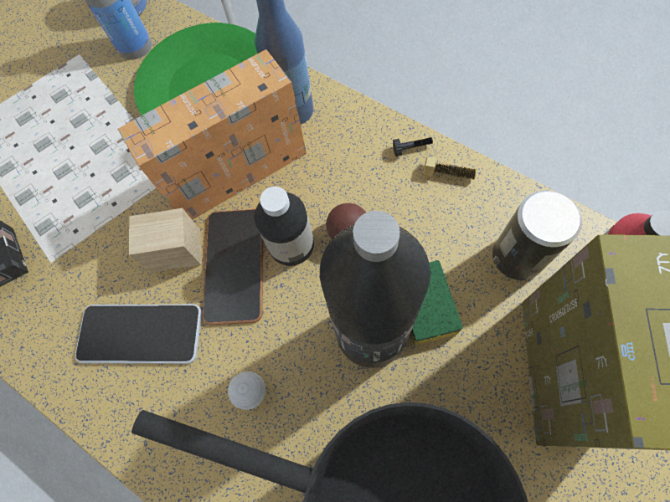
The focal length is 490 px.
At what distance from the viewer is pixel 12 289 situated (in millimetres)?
654

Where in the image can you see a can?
[536,234]

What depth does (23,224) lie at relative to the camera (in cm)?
69.0

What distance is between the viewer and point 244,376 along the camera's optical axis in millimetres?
558

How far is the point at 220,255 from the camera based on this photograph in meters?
0.645

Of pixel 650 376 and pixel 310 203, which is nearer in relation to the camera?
pixel 650 376

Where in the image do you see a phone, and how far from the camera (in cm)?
(233, 268), 63.7 cm

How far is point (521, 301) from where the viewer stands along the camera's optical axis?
1.993 ft

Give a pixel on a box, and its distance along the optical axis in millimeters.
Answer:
(219,135), 567 millimeters

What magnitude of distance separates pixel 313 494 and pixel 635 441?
0.943 ft

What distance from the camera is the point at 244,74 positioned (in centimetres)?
56.9

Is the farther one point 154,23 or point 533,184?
point 154,23

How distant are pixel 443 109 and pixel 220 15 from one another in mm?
927

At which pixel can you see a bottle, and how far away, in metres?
[284,226], 0.548 metres

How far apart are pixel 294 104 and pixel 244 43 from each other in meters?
0.243

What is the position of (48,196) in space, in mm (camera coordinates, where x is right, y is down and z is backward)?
(-412, -79, -704)

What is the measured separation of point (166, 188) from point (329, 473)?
382 millimetres

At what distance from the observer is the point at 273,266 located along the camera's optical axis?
0.644 meters

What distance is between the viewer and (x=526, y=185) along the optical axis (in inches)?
26.17

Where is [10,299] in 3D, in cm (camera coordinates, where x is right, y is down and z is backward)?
(-43.1, 6.5, -64.9)

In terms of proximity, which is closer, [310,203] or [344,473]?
[344,473]
